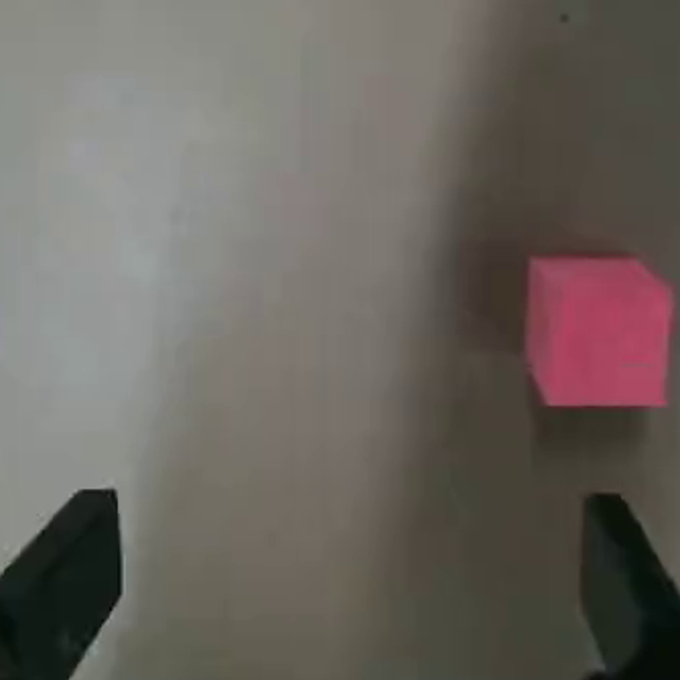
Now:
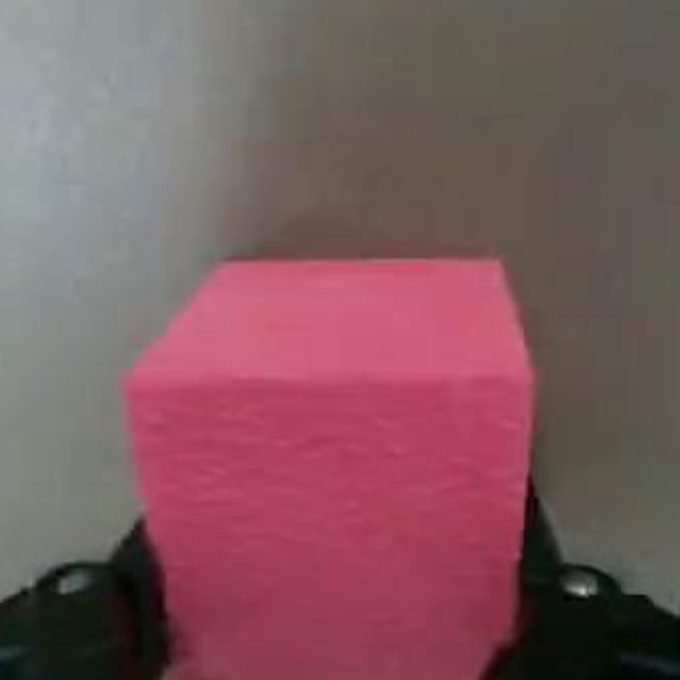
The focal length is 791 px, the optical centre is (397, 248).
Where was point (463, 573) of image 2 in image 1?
[655, 347]
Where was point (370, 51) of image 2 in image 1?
[594, 179]
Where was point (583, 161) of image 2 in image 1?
[670, 214]
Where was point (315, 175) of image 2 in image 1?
[572, 225]
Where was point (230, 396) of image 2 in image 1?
[592, 295]
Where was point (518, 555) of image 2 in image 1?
on the gripper
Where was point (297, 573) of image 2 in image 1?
[605, 351]
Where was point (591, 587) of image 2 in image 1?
on the gripper
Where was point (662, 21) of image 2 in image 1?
out of view
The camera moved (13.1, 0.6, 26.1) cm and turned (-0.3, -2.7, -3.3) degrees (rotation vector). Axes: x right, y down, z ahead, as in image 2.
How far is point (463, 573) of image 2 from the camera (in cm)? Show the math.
Same point in image 1: (655, 347)
Lens distortion: small
With the camera's turn undone = (655, 347) rotated by (0.3, 2.7, 3.3) degrees = (691, 360)
Parallax in x = 691 - 463 = 228 px
Pixels from centre = 691 - 397 = 294 px
Depth = (focal length * move right - pixels from centre * move ahead) / parallax = (791 * 13.1 - 294 * 26.1) / 228 = (10362.1 - 7673.4) / 228 = 2688.7 / 228 = 11.8 cm
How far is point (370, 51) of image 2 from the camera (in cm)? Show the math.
Same point in image 1: (594, 179)
Lens distortion: small
With the camera's turn undone = (594, 179) rotated by (0.3, 2.7, 3.3) degrees = (638, 187)
Parallax in x = 638 - 370 = 268 px
Pixels from centre = 638 - 397 = 241 px
Depth = (focal length * move right - pixels from centre * move ahead) / parallax = (791 * 13.1 - 241 * 26.1) / 268 = (10362.1 - 6290.1) / 268 = 4072 / 268 = 15.2 cm
